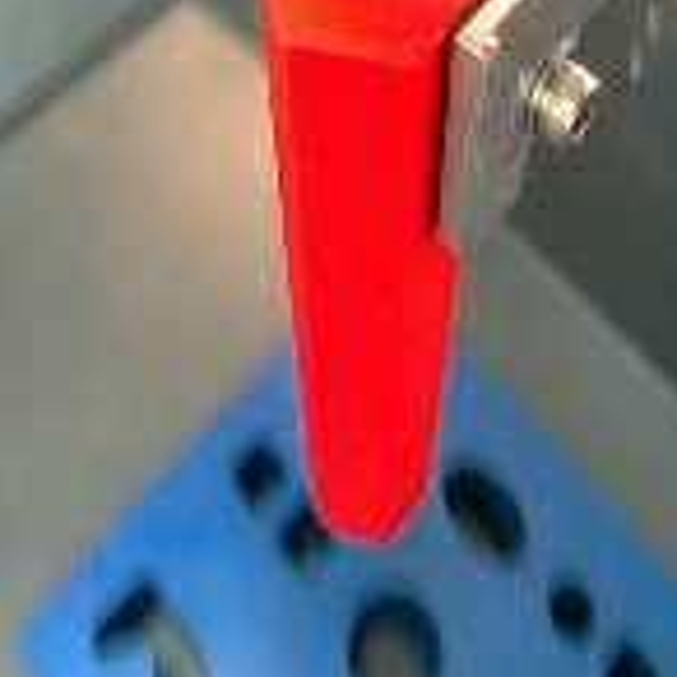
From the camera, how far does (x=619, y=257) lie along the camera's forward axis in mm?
407

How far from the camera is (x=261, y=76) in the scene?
1.706 ft

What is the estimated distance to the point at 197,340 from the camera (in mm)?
437

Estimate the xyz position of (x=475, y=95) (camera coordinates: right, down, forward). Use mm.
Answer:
(21, -28, 111)

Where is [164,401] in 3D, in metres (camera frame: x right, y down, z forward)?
(-0.100, 0.027, 0.422)

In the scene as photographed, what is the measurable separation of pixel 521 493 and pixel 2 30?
0.40 meters

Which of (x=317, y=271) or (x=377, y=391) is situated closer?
(x=317, y=271)

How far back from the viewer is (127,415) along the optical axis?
41.8 cm

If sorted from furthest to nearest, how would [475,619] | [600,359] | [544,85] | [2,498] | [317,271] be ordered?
1. [600,359]
2. [2,498]
3. [475,619]
4. [317,271]
5. [544,85]

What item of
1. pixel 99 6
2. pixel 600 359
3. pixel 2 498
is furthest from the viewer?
pixel 99 6

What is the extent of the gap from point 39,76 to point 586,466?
41.4cm

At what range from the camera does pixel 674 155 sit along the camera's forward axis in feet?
1.13

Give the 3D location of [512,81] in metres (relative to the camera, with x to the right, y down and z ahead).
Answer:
(0.027, -0.030, 0.109)

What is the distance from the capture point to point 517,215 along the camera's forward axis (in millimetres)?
460

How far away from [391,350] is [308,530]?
22.1cm

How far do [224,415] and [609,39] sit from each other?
231 mm

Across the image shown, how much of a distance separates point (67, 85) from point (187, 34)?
91mm

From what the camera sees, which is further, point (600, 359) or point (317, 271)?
point (600, 359)

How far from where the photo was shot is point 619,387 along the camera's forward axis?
432mm

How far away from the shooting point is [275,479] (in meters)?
0.37

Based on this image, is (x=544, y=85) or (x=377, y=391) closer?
(x=544, y=85)

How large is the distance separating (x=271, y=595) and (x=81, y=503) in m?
0.13

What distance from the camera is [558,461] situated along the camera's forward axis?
356 mm
